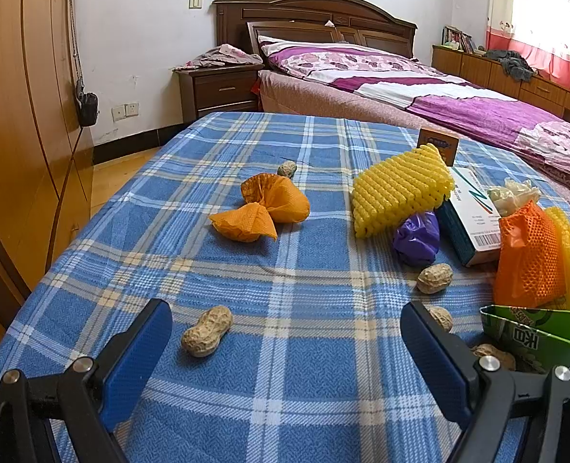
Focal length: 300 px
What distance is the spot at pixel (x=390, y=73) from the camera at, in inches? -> 63.1
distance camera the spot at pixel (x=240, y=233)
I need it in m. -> 0.196
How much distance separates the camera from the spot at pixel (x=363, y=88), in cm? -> 114.0
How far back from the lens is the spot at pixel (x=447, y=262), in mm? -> 191
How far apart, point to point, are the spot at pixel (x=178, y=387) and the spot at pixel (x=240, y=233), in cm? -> 10.7
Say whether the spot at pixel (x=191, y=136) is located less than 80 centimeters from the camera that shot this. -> Yes
